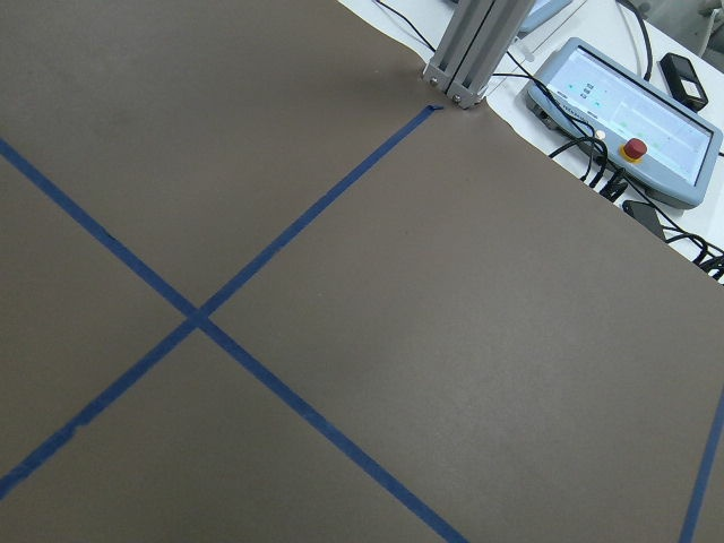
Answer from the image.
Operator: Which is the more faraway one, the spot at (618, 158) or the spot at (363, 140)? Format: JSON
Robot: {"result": "spot at (618, 158)"}
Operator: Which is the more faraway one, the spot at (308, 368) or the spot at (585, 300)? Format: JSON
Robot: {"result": "spot at (585, 300)"}
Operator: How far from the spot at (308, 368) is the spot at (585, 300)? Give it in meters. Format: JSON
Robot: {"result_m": 0.277}
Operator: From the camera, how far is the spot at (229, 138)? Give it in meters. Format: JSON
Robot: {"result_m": 0.475}
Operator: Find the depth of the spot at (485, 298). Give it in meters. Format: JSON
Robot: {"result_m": 0.466}
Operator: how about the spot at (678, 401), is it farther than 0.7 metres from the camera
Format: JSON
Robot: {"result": false}
